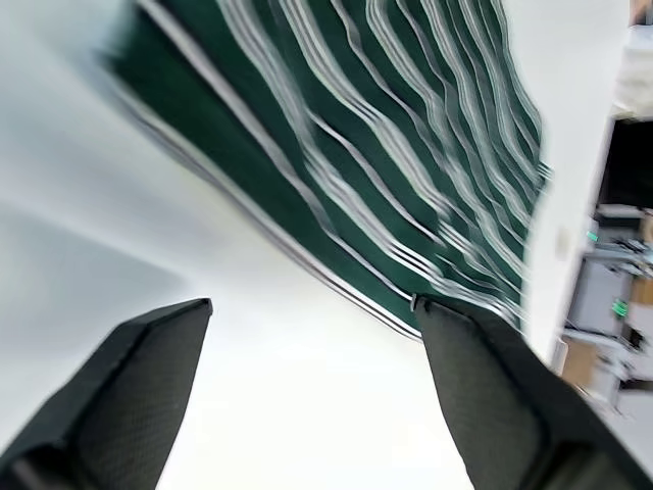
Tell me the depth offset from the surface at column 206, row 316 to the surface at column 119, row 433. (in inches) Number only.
-1.5
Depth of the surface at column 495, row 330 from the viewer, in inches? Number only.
2.7
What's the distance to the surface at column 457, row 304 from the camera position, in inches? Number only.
3.1
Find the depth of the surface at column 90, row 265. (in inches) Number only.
4.0
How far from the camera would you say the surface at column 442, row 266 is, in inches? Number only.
8.5
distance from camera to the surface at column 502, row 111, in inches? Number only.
10.2
